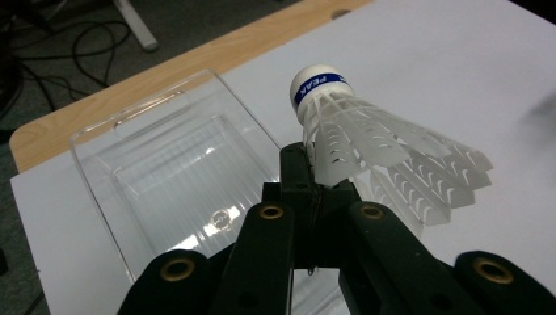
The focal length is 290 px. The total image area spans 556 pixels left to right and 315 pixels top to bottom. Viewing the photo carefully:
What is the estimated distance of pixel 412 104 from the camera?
38.8 centimetres

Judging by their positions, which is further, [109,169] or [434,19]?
[434,19]

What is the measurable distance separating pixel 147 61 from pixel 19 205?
1.222 m

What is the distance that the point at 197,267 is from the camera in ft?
0.191

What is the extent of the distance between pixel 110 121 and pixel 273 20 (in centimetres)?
31.6

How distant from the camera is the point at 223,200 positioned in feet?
1.035

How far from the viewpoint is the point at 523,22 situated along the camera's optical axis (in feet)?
1.559

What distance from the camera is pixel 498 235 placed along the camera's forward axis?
30.0cm

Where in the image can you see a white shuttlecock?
(366, 141)

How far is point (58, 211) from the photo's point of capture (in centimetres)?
30.7

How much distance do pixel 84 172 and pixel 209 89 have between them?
7.22 inches

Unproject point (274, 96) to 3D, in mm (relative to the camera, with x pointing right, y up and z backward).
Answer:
(-5, 84, -391)

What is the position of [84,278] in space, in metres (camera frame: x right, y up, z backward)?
(-0.188, -0.117, -0.274)

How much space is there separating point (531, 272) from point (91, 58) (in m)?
1.701

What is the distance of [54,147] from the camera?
14.62 inches

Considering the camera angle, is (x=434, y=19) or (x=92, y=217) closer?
(x=92, y=217)

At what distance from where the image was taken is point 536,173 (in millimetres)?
338
